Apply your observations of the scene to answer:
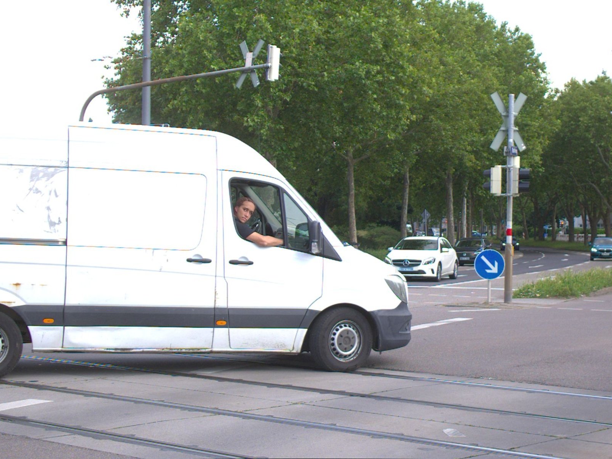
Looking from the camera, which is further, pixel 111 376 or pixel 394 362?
pixel 394 362

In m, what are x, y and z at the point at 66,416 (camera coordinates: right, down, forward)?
(-1.90, 1.47, 10.40)

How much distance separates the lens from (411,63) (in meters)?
46.6

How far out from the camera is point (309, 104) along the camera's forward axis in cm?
5165

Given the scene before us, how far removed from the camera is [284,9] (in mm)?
44805

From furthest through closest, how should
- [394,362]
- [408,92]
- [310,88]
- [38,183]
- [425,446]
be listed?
[310,88], [408,92], [394,362], [38,183], [425,446]

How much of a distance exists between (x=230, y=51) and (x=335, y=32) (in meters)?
9.94

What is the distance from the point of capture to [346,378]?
13386 mm

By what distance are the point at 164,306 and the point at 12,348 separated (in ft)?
5.05

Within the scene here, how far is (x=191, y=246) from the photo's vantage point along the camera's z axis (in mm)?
13191

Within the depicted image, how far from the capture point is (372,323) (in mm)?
13785

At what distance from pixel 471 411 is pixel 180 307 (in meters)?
3.41

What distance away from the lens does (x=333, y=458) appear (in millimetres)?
8638

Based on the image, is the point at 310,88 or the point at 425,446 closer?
the point at 425,446

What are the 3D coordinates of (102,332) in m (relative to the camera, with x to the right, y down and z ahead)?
(-2.02, 1.02, 12.96)

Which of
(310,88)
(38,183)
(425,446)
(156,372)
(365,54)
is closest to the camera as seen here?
(425,446)

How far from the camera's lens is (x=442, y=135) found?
6318 cm

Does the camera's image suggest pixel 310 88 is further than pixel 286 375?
Yes

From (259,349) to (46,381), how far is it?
7.25 ft

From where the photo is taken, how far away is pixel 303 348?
1351cm

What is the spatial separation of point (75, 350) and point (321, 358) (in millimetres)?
2551

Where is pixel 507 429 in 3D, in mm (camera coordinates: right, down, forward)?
(1561, 1543, 10193)

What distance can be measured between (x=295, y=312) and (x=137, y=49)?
41.9 m
